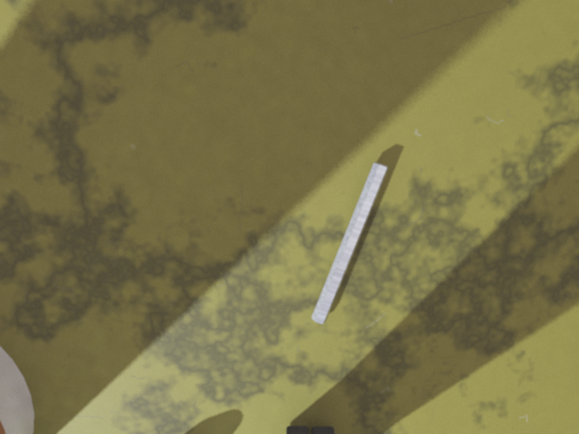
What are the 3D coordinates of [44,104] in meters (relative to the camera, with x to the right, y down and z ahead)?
(-0.060, -0.027, 0.117)

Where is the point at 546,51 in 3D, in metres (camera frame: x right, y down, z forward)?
(0.066, -0.042, 0.123)

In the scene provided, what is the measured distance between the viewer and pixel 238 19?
0.381 ft

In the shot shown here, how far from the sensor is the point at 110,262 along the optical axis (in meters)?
0.129

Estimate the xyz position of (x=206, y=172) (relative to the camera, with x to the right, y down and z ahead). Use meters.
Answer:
(-0.021, -0.012, 0.125)

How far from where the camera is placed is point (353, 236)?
0.420ft

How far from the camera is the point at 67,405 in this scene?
0.138 meters

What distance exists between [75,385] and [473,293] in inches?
4.58

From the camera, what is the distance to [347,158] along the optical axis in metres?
0.126

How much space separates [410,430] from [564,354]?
0.052 m

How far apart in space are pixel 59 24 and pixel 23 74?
15 mm

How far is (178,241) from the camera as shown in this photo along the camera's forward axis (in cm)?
12.9

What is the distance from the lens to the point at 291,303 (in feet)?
0.445

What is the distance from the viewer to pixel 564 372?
148 millimetres

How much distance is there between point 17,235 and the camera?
0.410 feet
